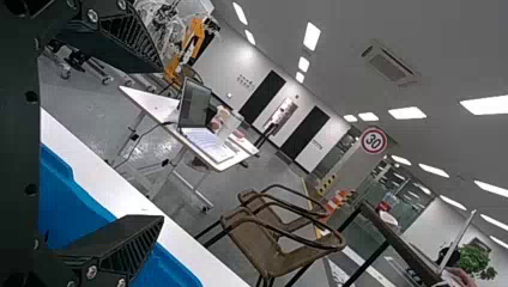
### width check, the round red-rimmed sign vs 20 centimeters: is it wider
yes

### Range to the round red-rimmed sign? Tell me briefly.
That's 466 centimeters.

